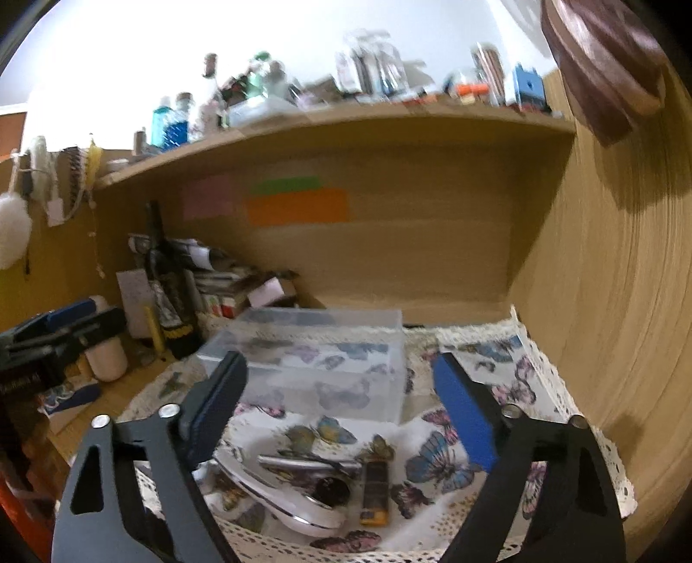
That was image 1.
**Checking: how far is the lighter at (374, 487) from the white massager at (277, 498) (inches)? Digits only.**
3.5

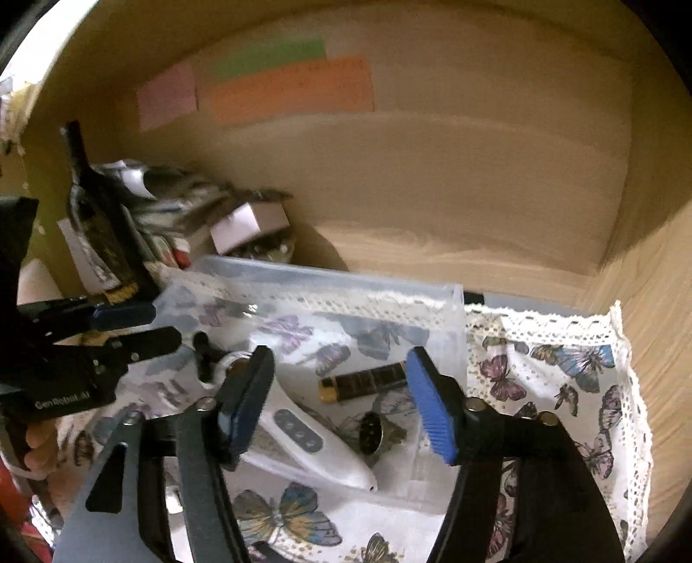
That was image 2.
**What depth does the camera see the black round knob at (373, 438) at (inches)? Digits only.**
6.7

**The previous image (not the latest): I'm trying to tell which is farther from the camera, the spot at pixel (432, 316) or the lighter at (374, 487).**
spot at pixel (432, 316)

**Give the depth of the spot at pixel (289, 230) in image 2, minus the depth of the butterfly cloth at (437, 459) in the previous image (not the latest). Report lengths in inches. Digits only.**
4.8

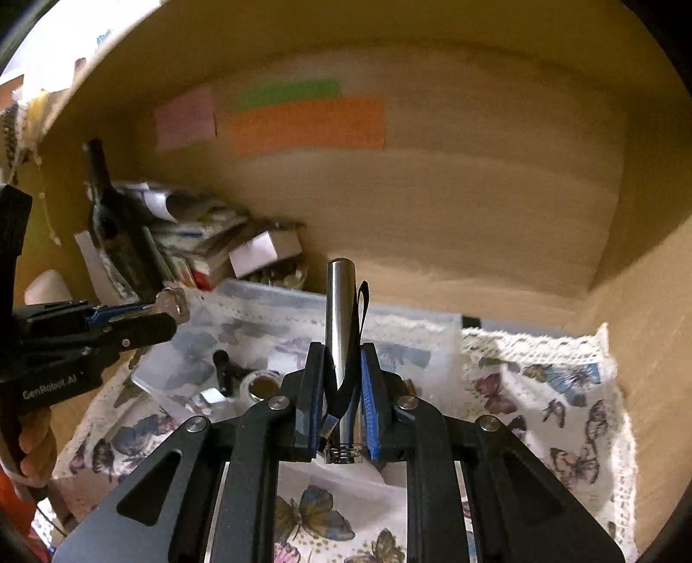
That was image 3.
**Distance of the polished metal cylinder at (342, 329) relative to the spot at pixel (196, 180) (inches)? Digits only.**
15.3

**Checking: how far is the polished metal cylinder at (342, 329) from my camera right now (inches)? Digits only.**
4.6

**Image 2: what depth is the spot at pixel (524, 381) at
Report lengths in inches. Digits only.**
7.6

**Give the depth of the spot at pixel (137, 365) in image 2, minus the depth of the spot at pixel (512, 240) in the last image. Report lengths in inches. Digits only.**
-1.7

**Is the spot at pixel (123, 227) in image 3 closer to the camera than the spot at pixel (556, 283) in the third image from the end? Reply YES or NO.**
YES.

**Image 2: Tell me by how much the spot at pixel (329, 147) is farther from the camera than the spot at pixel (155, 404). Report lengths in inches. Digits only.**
2.9

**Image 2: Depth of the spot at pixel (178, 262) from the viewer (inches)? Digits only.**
11.6

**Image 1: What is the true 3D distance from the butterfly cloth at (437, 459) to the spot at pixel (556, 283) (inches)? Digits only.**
10.7

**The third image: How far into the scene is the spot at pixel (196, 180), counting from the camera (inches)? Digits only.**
14.3

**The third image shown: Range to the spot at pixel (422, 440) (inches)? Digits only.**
2.4

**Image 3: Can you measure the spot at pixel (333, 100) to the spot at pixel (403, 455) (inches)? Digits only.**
12.6

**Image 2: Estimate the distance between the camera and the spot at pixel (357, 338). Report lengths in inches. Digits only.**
10.1

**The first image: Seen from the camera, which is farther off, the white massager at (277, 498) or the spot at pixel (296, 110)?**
spot at pixel (296, 110)

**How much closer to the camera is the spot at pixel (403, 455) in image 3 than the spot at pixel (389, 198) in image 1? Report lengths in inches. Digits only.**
15.4

